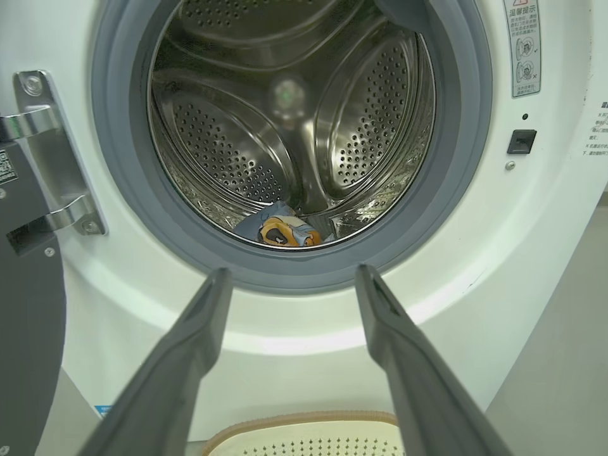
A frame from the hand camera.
Question: Measure how far the point at [521, 423] and the point at [535, 77] are from each other. (Unit: millimetres) Digits only.
Answer: 530

Question: Tell me the distance from the camera to the steel drum at [291, 114]. (Unit: millimetres) Digits only.
Answer: 552

Question: Which sits further from the lens, the point at [449, 180] or the point at [521, 423]?
Answer: point at [521, 423]

Question: What's the depth to the point at [405, 79], in millimetres? Digits only.
Answer: 528

Question: What's the depth of the point at [534, 256] in this frame, in millimetres? Digits only.
Answer: 318

Question: Find the real distance, not the image one, between the point at [405, 79] and the steel drum at [291, 114]. (Unit: millimetres) Digits only.
Answer: 205

